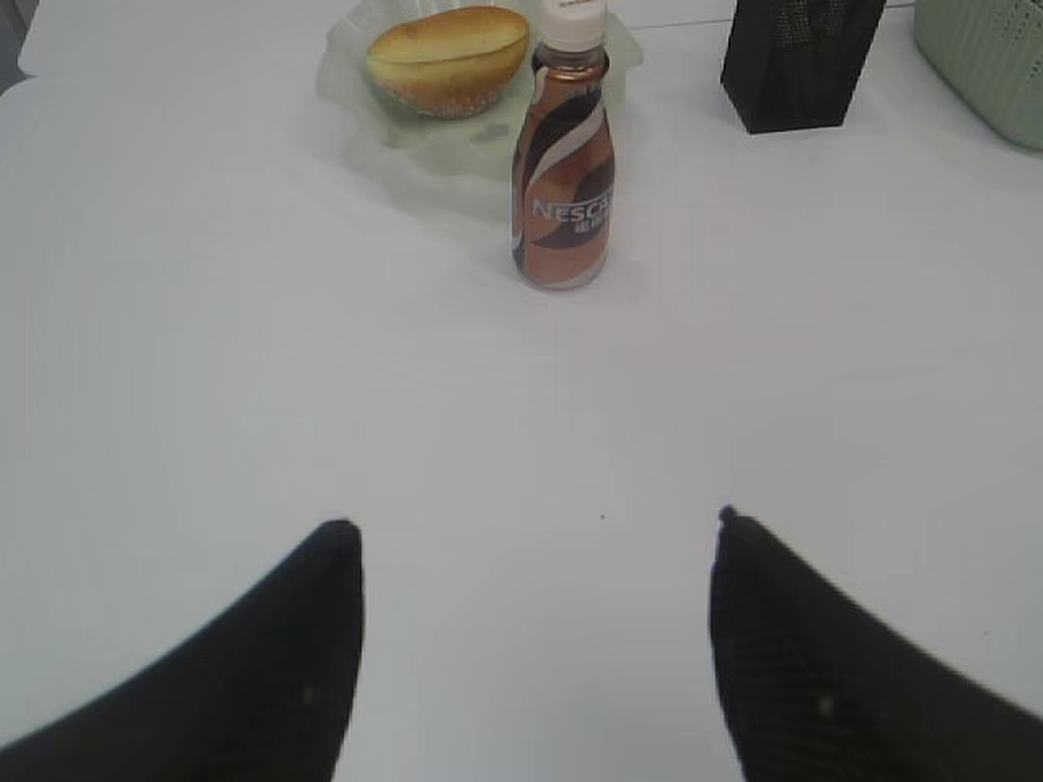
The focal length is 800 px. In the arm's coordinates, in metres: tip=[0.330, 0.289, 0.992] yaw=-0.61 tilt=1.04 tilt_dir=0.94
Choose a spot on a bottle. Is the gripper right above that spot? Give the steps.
Bottle: at (564, 173)
Going straight down, the gripper lands: below the picture
Offset right in the picture: about 0.022 m
Offset up in the picture: about 0.288 m
Picture right, in the arm's axes = (cos(yaw), sin(yaw)) = (cos(-0.61), sin(-0.61)) = (0.820, -0.573)
Picture up, in the arm's axes = (-sin(yaw), cos(yaw)) = (0.573, 0.820)
Move = offset right * picture right + offset up * picture up = 0.022 * (0.820, -0.573) + 0.288 * (0.573, 0.820) = (0.183, 0.224) m
New position = tip + move = (0.330, 0.289) + (0.183, 0.224) = (0.513, 0.513) m
Length of the move = sqrt(0.183^2 + 0.224^2) = 0.289 m
Lined up (within 0.02 m)? 0.289 >= 0.02, so no
